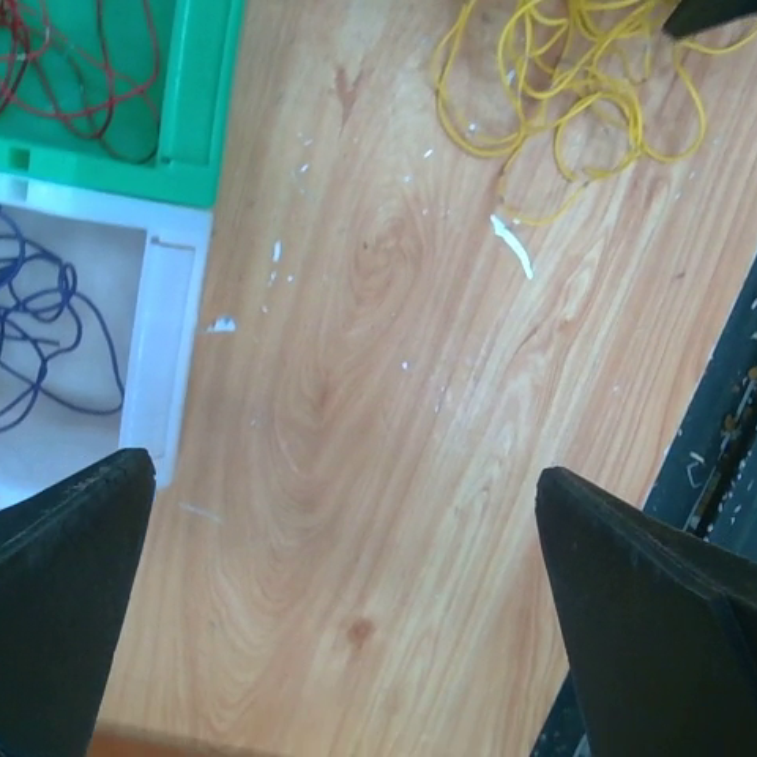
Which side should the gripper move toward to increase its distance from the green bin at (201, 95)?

Right

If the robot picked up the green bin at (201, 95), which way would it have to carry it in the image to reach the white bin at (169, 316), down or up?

Down

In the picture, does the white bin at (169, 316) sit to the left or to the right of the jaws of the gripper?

Left

